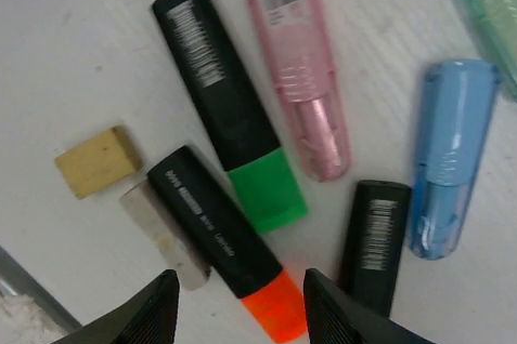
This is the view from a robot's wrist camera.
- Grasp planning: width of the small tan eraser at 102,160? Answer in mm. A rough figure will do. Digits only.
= 21
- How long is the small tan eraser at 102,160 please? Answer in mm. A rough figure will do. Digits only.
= 34
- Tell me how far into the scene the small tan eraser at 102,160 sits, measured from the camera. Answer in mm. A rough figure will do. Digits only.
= 187
